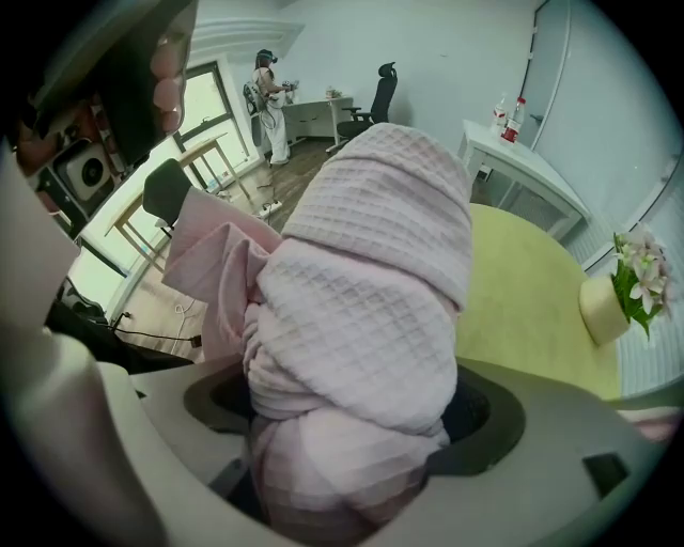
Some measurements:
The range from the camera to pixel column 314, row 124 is 6.8 ft.
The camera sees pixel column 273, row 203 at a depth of 4.9 ft.
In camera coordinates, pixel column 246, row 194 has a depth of 5.3 ft.
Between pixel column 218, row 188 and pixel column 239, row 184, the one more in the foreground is pixel column 239, row 184.
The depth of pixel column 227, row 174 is 6.5 ft.
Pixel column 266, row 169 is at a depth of 6.5 ft.
